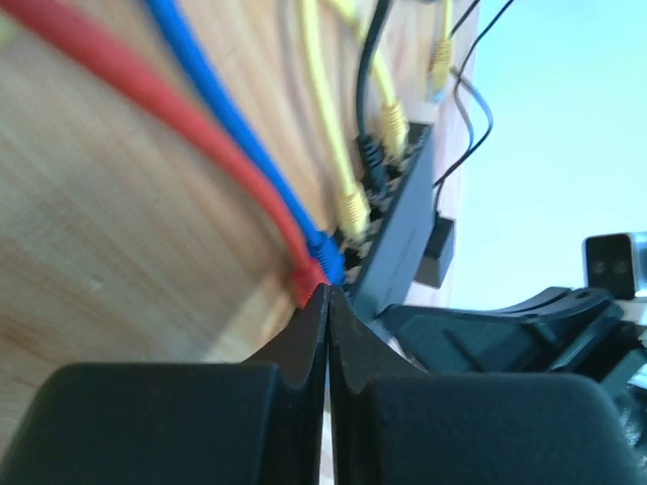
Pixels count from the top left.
side offset from the jaws to the black plug seen at <439, 252> ... 10 cm to the right
forward TCP travel left to the black plug seen at <439, 252> ... 15 cm
